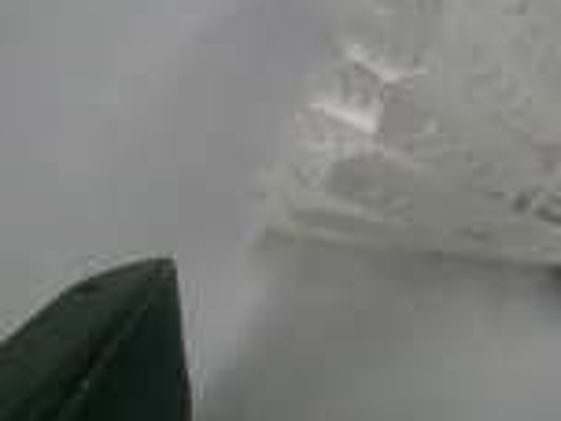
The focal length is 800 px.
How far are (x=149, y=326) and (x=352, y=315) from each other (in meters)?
0.060

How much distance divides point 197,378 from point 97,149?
4.5 cm

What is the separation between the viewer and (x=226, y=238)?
0.147 m

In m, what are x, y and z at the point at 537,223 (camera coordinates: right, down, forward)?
(0.041, 0.002, 0.124)

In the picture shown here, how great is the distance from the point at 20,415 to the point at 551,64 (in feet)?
0.271

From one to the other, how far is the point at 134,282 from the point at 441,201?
4.5cm

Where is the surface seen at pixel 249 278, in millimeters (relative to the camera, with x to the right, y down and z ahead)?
(-5, 12, 144)

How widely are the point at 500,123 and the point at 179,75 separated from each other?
0.233 ft

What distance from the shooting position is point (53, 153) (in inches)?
5.86

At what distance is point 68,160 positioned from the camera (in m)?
0.149

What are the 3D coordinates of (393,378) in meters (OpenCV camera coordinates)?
(0.020, 0.030, 0.140)

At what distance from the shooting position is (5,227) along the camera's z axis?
142mm

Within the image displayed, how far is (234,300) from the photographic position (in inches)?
5.60

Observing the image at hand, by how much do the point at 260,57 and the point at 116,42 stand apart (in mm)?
27

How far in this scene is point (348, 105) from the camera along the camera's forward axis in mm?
160

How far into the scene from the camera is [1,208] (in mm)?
144

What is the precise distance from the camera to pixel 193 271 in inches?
5.65

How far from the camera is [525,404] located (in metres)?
0.141
